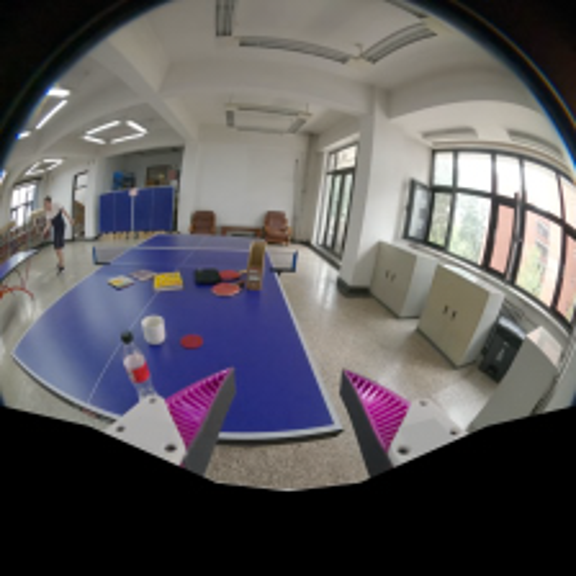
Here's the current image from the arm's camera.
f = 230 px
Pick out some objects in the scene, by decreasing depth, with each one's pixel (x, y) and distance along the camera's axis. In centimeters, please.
brown armchair: [276, 227], 639.7 cm
brown armchair: [201, 222], 603.3 cm
blue folding partition: [150, 209], 580.6 cm
grey metal cabinet: [402, 276], 283.9 cm
grey metal cabinet: [461, 309], 186.9 cm
black pouch: [207, 276], 142.2 cm
brown cardboard box: [255, 250], 138.1 cm
red round coaster: [225, 289], 128.6 cm
yellow box: [171, 281], 126.9 cm
red round coaster: [191, 340], 80.0 cm
white cup: [153, 327], 70.2 cm
clear plastic bottle: [135, 363], 40.6 cm

